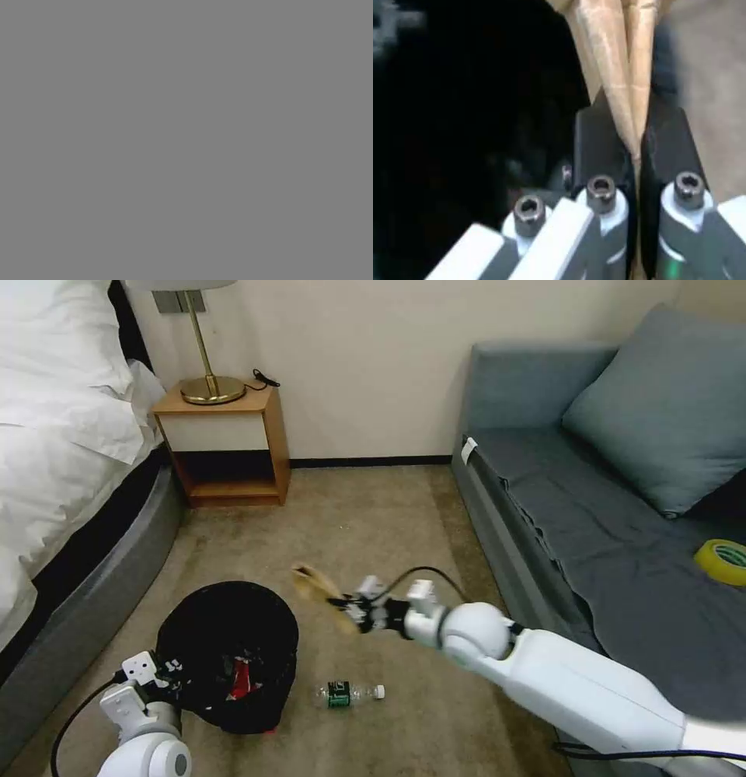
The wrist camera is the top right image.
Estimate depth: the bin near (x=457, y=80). Approx. 385 millimeters.
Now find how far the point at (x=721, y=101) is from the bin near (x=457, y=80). Approx. 511 millimeters.
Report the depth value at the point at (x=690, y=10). Approx. 828 millimeters.
